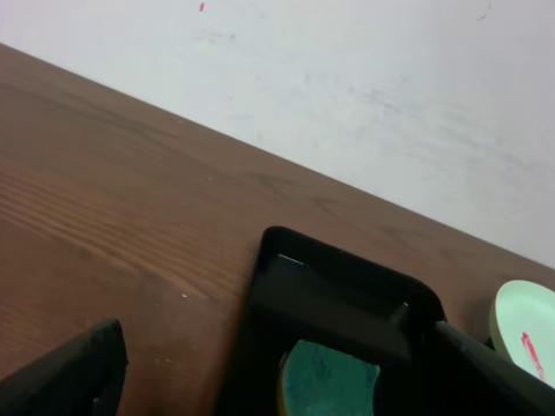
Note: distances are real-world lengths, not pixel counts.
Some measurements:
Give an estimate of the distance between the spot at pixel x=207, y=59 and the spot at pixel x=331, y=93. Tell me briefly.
Around 7.4 in.

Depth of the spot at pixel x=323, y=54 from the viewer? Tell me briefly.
That's 20.8 in.

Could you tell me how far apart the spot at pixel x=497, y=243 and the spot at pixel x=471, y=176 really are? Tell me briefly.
Somewhere around 5.6 in.

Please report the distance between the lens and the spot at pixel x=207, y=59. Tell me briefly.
The camera is 21.7 in from the spot at pixel x=207, y=59.

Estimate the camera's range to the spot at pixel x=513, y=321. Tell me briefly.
15.6 in, roughly.

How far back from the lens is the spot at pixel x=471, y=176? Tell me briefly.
It's 23.1 in away.

